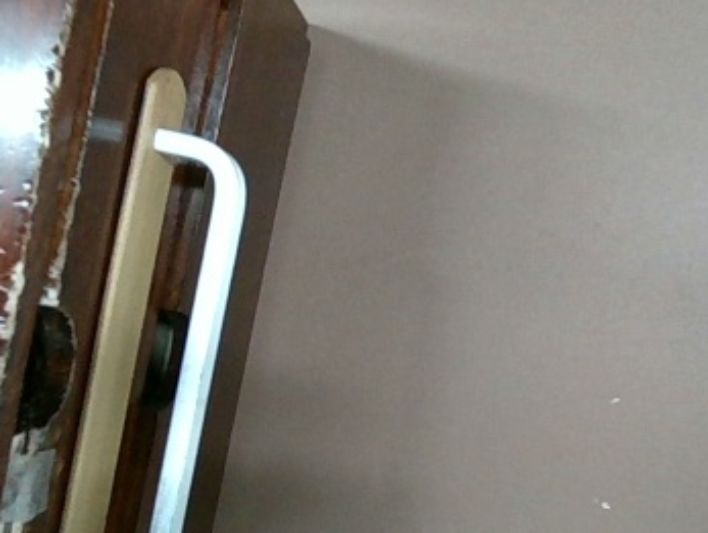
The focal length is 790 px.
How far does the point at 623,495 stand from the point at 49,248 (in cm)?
29.7

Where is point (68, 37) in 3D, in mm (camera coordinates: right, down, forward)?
(-75, -61, 227)

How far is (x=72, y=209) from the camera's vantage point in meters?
0.24

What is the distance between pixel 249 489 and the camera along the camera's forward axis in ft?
1.39

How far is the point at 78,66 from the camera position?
23.3cm

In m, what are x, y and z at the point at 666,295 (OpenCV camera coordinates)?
(0.161, 0.014, 0.390)

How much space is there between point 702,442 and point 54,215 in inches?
12.51

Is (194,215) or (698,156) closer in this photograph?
(194,215)

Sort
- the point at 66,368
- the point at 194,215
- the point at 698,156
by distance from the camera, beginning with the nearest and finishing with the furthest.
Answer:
the point at 66,368 → the point at 194,215 → the point at 698,156

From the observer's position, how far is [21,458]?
0.787ft

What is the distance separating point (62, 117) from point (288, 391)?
0.739 feet

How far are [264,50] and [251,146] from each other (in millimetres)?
42

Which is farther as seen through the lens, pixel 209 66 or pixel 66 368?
pixel 209 66

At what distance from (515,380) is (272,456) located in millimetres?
135

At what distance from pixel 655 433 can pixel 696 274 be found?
3.34 inches

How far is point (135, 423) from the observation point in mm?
312

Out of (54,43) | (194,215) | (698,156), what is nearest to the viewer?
(54,43)

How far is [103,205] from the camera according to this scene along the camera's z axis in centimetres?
25.7

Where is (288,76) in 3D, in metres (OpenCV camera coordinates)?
(-0.031, -0.093, 0.403)

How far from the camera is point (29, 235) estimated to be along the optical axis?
8.90 inches

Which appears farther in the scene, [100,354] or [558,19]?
[558,19]

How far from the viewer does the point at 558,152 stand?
15.93 inches

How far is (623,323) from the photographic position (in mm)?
393
